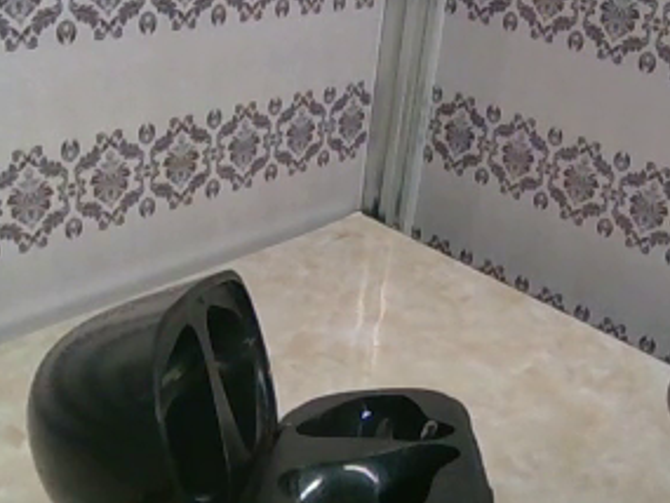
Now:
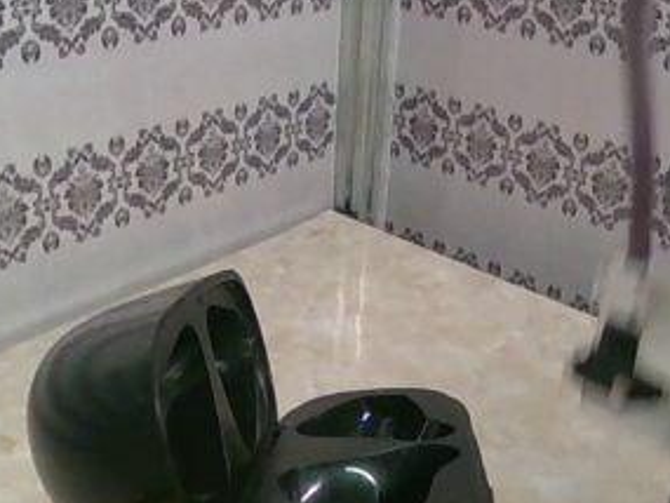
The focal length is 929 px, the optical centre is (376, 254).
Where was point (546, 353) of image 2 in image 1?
[574, 378]
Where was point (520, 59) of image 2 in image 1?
[565, 72]
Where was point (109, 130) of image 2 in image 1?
[140, 117]
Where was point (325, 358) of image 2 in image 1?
[344, 367]
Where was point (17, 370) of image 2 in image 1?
[31, 358]
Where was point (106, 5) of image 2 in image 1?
out of view
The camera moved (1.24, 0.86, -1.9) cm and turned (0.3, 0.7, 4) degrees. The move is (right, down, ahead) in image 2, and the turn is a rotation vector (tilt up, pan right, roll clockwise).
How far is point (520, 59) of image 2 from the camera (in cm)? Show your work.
In image 1: (565, 72)
Lens distortion: small
Without the rotation = (565, 72) rotated by (-0.3, -0.7, -4) degrees = (540, 65)
Shift in x = 540 − 520 = 20 px
Pixels from centre = 540 − 376 = 164 px
Depth = (focal length × move right − pixels from centre × move ahead) / shift = (929 × 1.24 − 164 × (-1.9)) / 20 = (1151.96 − (-311.6)) / 20 = 1463.56 / 20 = 73.2 cm
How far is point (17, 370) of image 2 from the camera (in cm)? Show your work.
In image 1: (31, 358)
Lens distortion: small
Without the rotation = (31, 358) rotated by (-0.3, -0.7, -4) degrees = (26, 388)
Shift in y = 388 − 370 = 18 px
Pixels from centre = 388 − 254 = 134 px
Depth = (focal length × move down − pixels from centre × move ahead) / shift = (929 × 0.86 − 134 × (-1.9)) / 18 = (798.94 − (-254.6)) / 18 = 1053.54 / 18 = 58.5 cm
